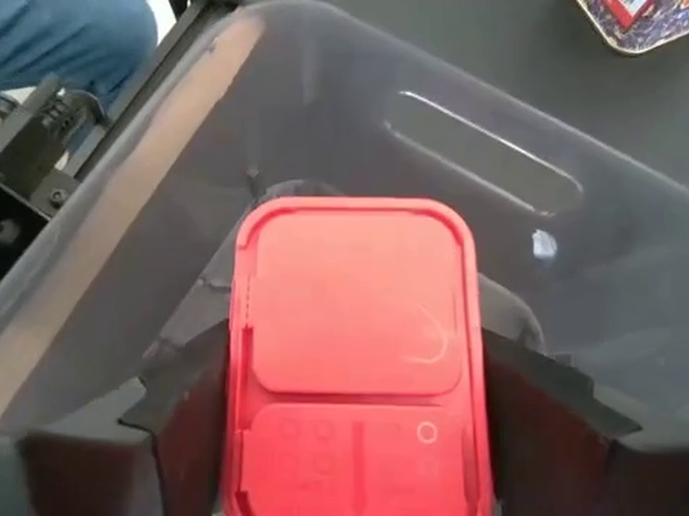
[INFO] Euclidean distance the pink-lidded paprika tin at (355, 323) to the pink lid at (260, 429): 25 mm
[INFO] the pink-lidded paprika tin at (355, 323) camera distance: 87 mm
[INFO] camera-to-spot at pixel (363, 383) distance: 84 mm
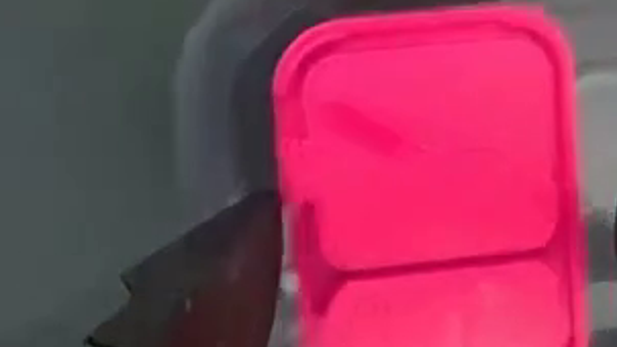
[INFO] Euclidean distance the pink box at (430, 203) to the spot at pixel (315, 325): 27 mm
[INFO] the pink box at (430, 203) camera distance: 109 mm
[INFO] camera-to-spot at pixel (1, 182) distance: 190 mm
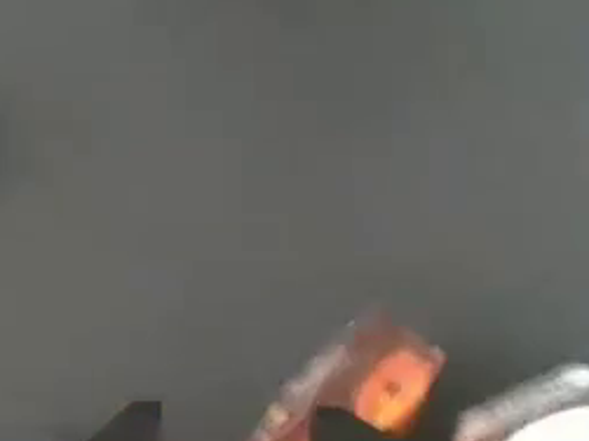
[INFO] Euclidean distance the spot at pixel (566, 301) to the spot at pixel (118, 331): 151 mm
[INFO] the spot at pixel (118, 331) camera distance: 276 mm
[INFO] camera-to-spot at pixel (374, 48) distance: 268 mm
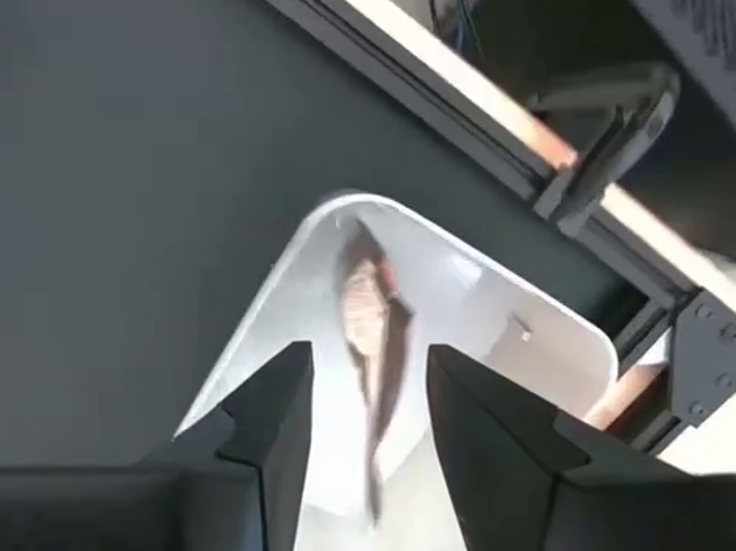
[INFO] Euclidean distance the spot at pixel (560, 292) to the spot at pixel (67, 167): 262 mm
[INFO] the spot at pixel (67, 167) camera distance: 235 mm
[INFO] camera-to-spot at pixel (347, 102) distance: 241 mm
